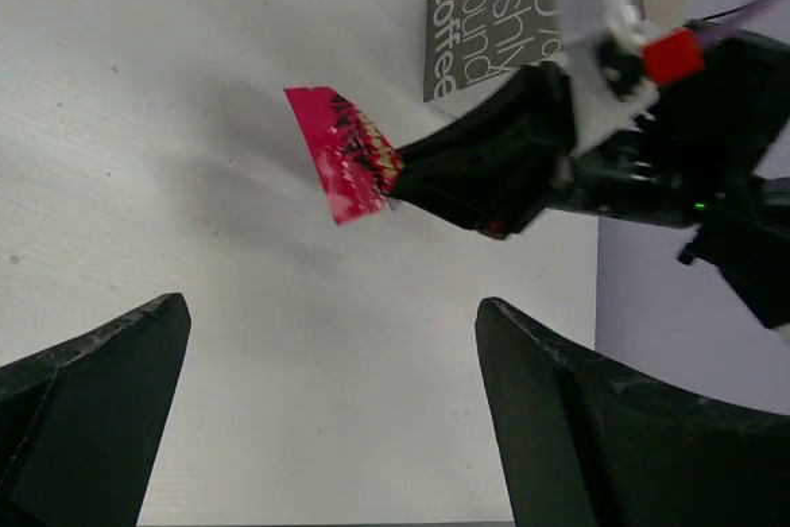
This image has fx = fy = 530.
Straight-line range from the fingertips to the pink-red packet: 18 centimetres.
